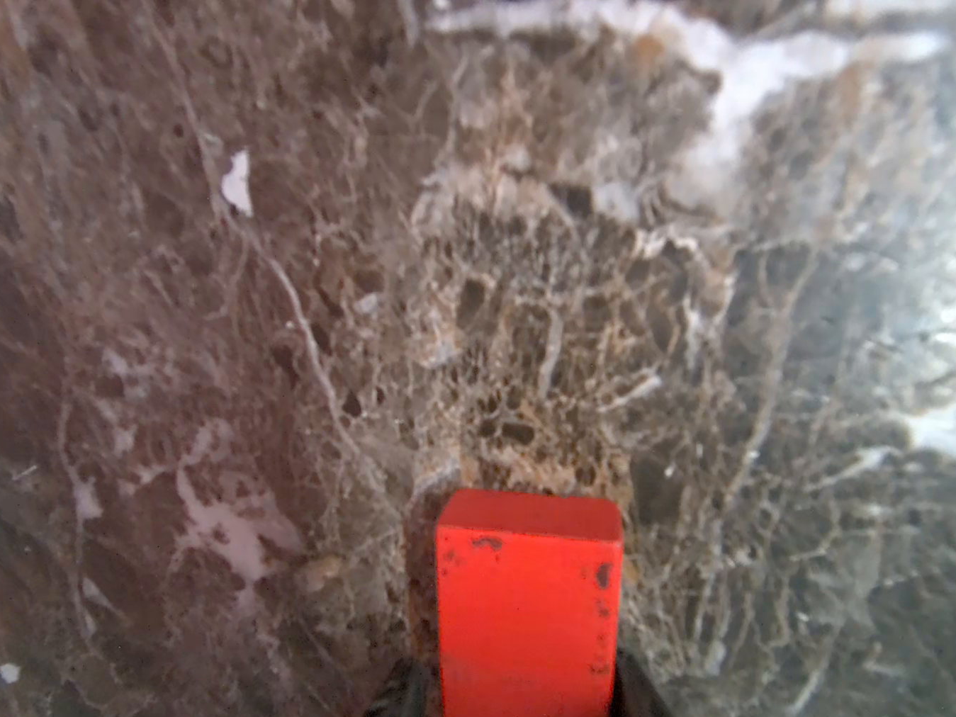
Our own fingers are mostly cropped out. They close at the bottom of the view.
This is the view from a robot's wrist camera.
Needed: the hand-frame displacement taking the fingertips to the red block at <529, 647>.

0.3 centimeters right; 2.1 centimeters up; 0.9 centimeters back

